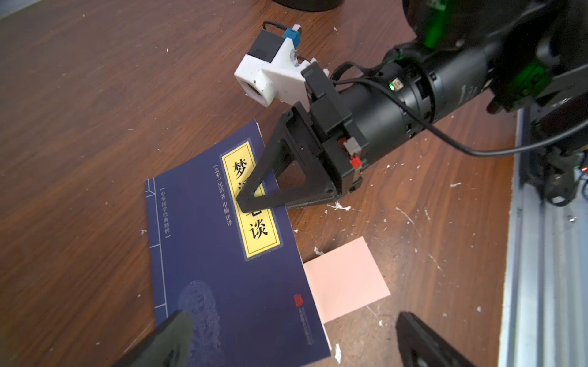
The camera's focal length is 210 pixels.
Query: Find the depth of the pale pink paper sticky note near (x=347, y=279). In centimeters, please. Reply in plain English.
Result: The z-distance from the camera to the pale pink paper sticky note near (x=347, y=279) is 18.7 cm.
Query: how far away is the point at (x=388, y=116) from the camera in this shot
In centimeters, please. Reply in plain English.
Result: The distance between the lens and the point at (x=388, y=116) is 13.6 cm.
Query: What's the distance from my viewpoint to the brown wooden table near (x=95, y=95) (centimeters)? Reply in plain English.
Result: The depth at the brown wooden table near (x=95, y=95) is 24.0 cm.
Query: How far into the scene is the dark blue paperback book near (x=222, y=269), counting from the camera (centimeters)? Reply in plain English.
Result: The depth at the dark blue paperback book near (x=222, y=269) is 15.9 cm.
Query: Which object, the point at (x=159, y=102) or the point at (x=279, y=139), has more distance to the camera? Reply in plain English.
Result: Comparing the point at (x=159, y=102) with the point at (x=279, y=139), the object at greater depth is the point at (x=159, y=102).
